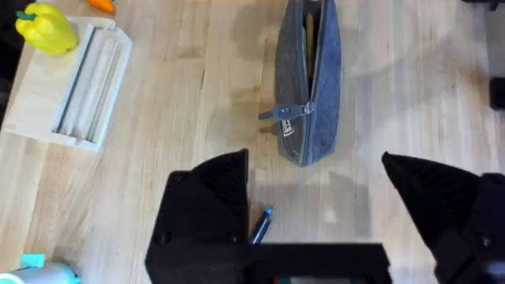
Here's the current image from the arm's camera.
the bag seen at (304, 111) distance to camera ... 315 millimeters.
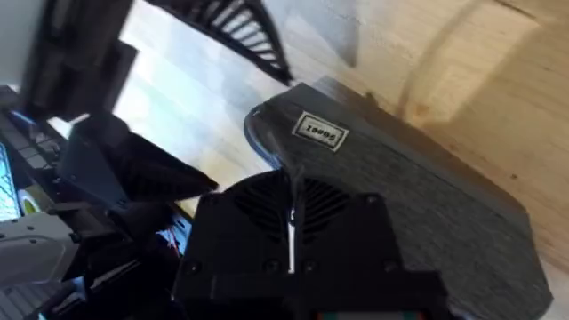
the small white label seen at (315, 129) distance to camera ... 224 millimeters.
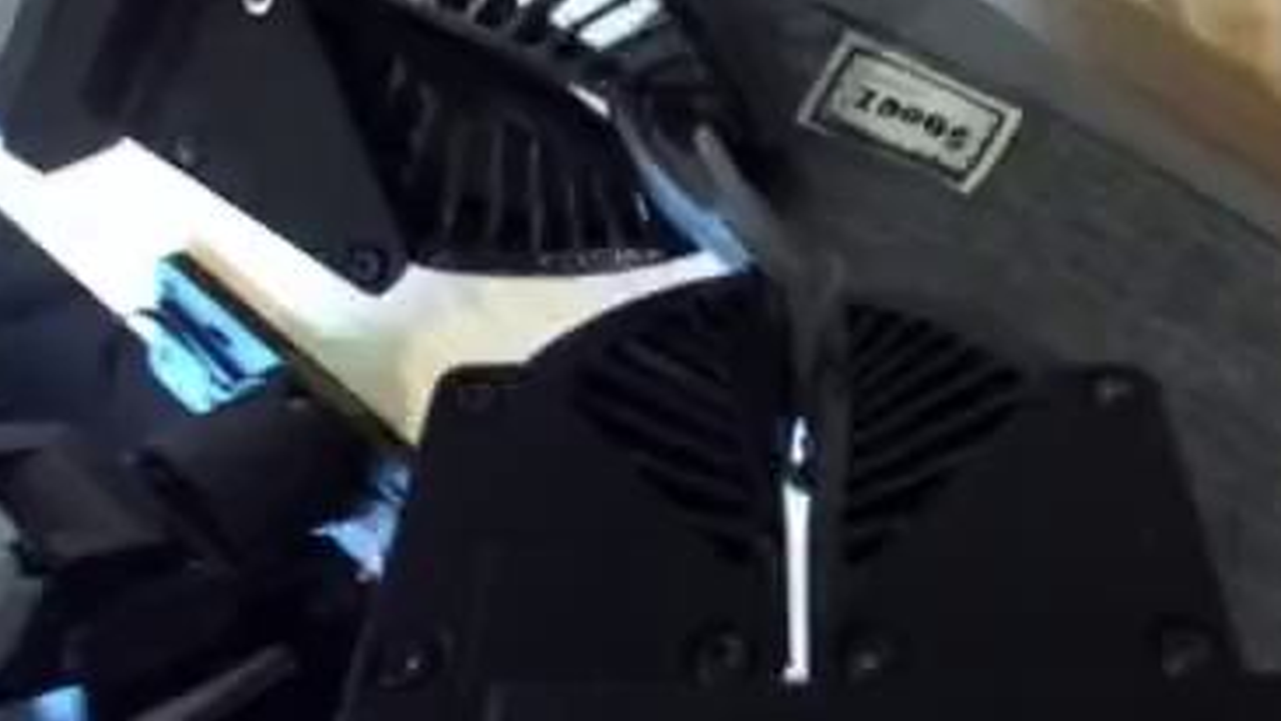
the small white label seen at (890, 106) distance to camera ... 230 millimeters.
